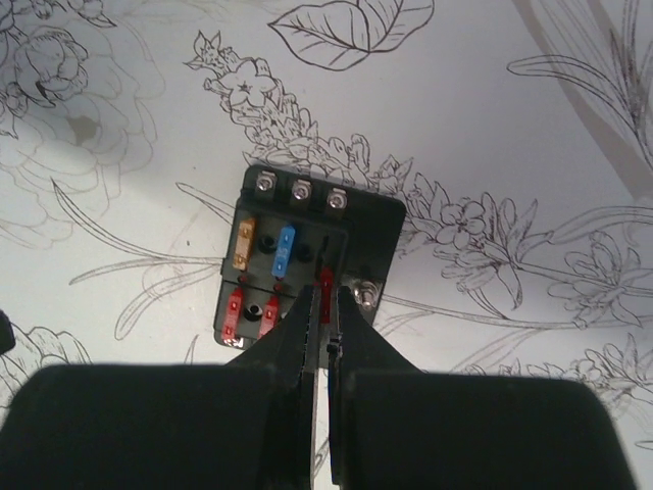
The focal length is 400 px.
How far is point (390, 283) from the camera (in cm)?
18.4
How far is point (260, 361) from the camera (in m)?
0.08
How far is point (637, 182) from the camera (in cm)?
17.1
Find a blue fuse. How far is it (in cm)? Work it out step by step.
Pixel: (287, 237)
Endpoints: (277, 276), (289, 225)
Size in the image = sqrt((289 - 277)**2 + (276 - 225)**2) = 52 px
Real size ~ 2.1 cm
Distance from the camera = focal length * real size / size in the image = 400 * 2.1 / 52 = 16.2 cm
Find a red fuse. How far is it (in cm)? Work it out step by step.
Pixel: (235, 306)
Endpoints: (227, 340), (238, 288)
Size in the image = sqrt((238 - 227)**2 + (340 - 288)**2) = 53 px
Real size ~ 2.4 cm
Distance from the camera = focal length * real size / size in the image = 400 * 2.4 / 53 = 18.1 cm
